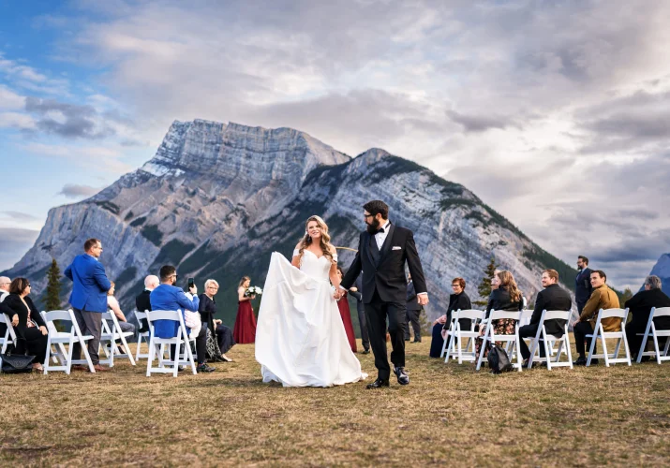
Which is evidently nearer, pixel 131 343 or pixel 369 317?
pixel 369 317

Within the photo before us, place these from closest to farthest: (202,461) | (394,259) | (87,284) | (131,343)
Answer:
1. (202,461)
2. (394,259)
3. (87,284)
4. (131,343)

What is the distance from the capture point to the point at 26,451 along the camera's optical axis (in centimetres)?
499

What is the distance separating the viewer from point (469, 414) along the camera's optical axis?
612 cm

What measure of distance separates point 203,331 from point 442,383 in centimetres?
462

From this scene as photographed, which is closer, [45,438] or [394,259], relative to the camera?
[45,438]

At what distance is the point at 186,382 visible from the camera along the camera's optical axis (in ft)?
30.4

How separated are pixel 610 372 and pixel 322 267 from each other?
15.5 ft

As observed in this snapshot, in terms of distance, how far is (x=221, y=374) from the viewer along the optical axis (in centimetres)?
1039

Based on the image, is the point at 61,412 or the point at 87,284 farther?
the point at 87,284

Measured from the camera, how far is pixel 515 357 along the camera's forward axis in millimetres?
12125

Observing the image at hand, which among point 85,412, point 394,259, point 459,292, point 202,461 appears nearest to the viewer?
point 202,461

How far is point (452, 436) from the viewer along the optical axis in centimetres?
512

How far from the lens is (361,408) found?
6535 mm

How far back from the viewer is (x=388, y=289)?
809 centimetres

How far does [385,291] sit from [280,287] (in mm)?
1658

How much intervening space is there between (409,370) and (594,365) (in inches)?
129

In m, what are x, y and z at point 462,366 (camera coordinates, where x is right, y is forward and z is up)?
(2.30, 11.29, -2.39)

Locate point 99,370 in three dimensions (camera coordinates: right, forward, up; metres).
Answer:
(-4.15, 11.05, -2.41)

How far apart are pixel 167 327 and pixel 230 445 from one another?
5.55m

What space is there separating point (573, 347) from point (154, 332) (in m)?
10.3

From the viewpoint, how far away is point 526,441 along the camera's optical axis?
16.3 ft

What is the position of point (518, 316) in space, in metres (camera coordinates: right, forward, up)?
(2.97, 10.11, -1.34)
